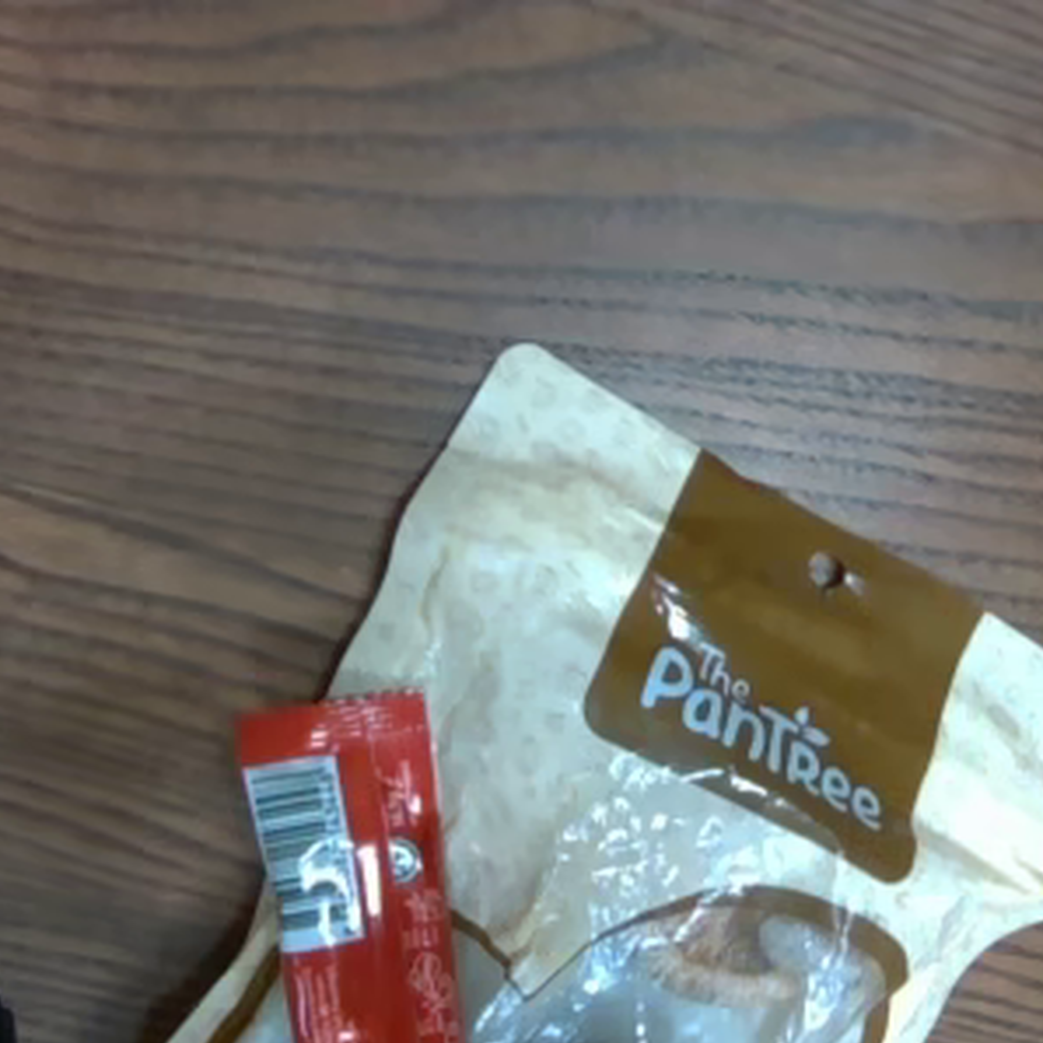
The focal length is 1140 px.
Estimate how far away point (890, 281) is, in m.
0.234
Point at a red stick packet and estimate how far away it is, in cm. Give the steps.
Location: (337, 757)
Edges: (287, 995), (454, 974)
Apparent size = √((454 - 287)² + (995 - 974)²) = 168 px
True size ≈ 2.8 cm
Distance from the camera = focal length × true size / apparent size = 1140 × 2.8 / 168 = 19.0 cm
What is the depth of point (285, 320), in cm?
21.7
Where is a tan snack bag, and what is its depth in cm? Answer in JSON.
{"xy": [782, 764], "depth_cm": 20.7}
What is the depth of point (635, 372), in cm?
22.7
